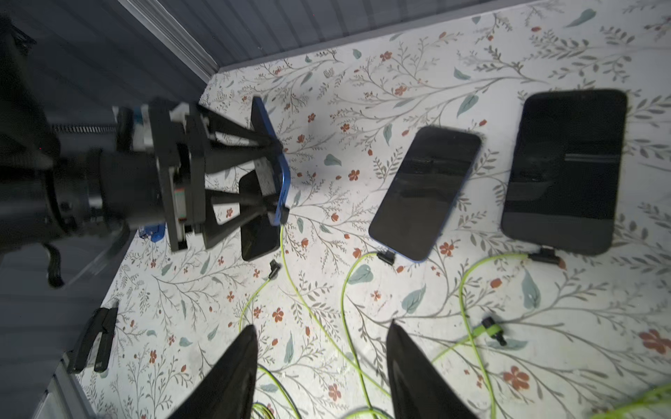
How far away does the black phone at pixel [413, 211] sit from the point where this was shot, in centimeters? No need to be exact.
26 centimeters
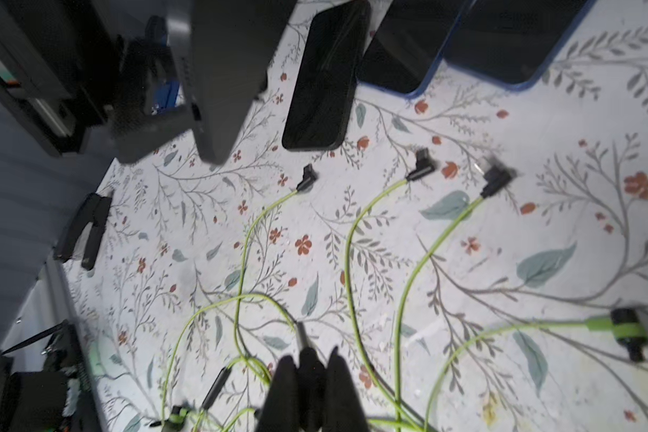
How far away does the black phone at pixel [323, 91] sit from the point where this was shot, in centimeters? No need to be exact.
34 centimeters
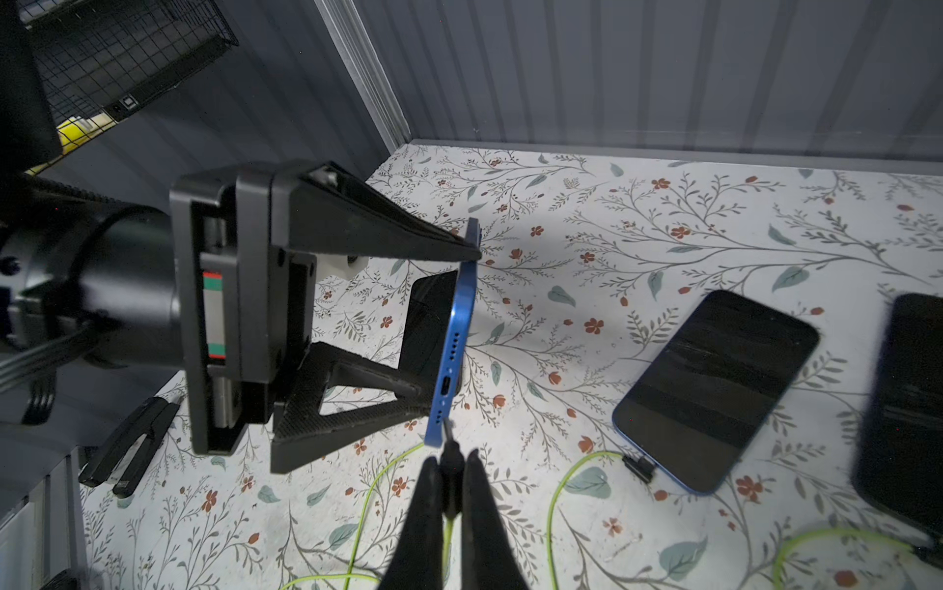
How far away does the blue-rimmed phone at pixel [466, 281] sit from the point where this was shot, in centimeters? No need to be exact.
13 centimeters
